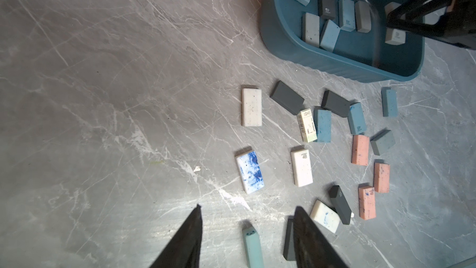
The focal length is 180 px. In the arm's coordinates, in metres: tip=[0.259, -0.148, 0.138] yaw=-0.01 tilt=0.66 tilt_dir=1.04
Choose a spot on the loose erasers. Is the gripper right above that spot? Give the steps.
Loose erasers: at (302, 172)
Spot straight below the gripper: (211, 171)
Gap right in the picture: about 0.121 m
Gap up in the picture: about -0.008 m
Picture right, in the arm's axes = (cos(yaw), sin(yaw)) = (cos(-0.01), sin(-0.01)) = (1.000, -0.010)
Picture up, in the arm's axes = (-sin(yaw), cos(yaw)) = (0.010, 1.000)
Move = gap right * picture right + gap up * picture up = 0.121 * (1.000, -0.010) + (-0.008) * (0.010, 1.000) = (0.121, -0.009) m
New position = tip + move = (0.259, -0.148) + (0.121, -0.009) = (0.380, -0.157) m
Length of the move = sqrt(0.121^2 + (-0.009)^2) = 0.121 m
Lined up (within 0.02 m)? 0.121 >= 0.02, so no
